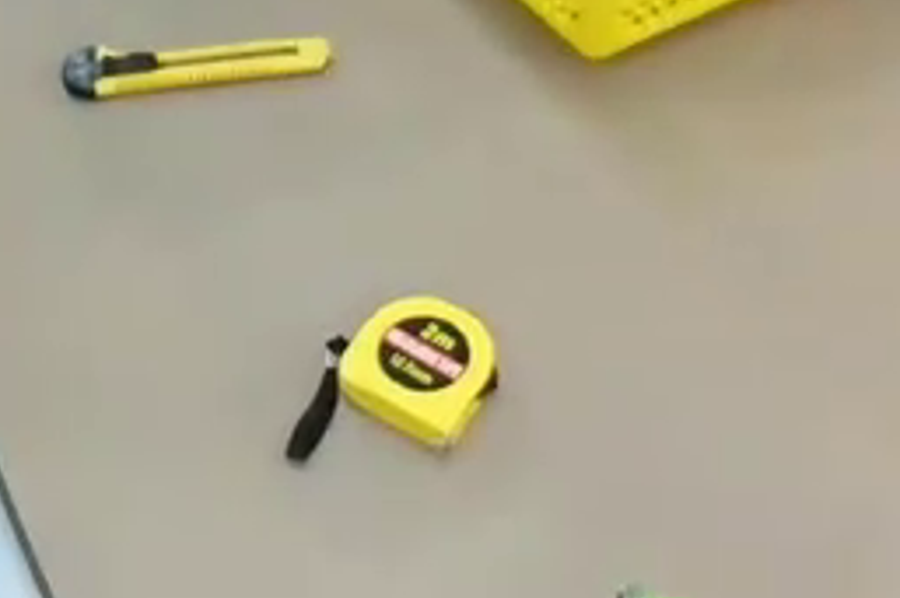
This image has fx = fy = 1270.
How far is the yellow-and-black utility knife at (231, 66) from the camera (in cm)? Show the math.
Real span ≈ 14.5 cm
Endpoints: (60, 75), (330, 62)
Apparent span = √((330 − 60)² + (75 − 62)²) = 270 px
Distance from the camera = focal length × real span ÷ apparent span = 1270 × 14.5 ÷ 270 = 68.2 cm
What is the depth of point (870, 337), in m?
0.535
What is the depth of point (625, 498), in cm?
49.8
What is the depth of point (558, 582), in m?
0.478
